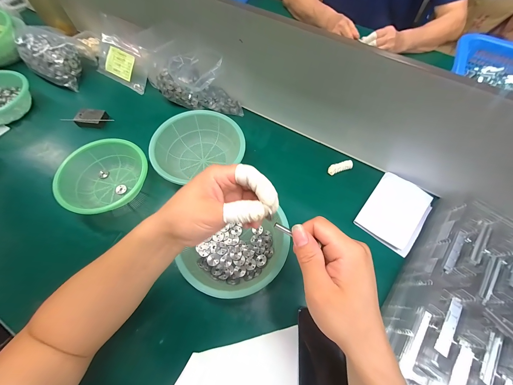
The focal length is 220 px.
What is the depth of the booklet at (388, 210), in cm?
44.4
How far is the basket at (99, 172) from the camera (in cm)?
43.7
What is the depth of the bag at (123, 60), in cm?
61.1
